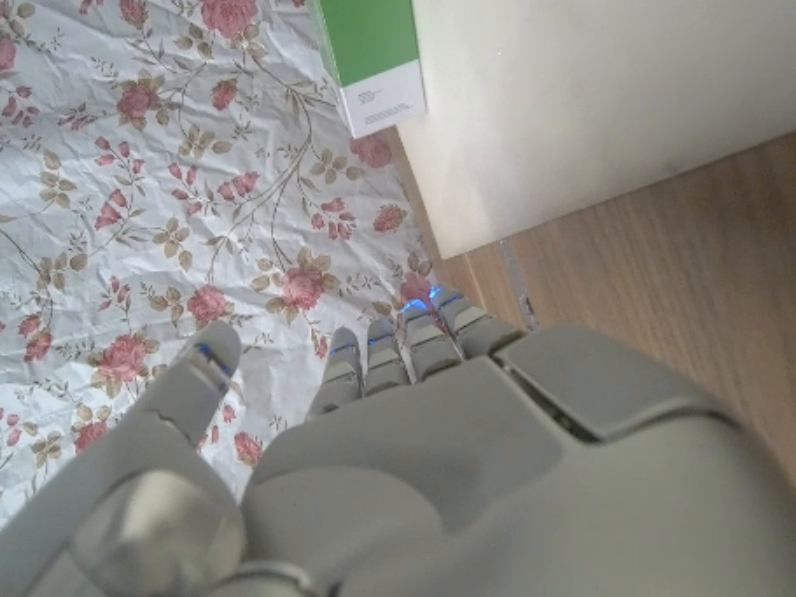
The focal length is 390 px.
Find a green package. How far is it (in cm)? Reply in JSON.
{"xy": [370, 37], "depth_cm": 26.2}
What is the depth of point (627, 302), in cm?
16.7
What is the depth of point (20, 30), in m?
0.517
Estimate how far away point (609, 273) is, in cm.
17.0
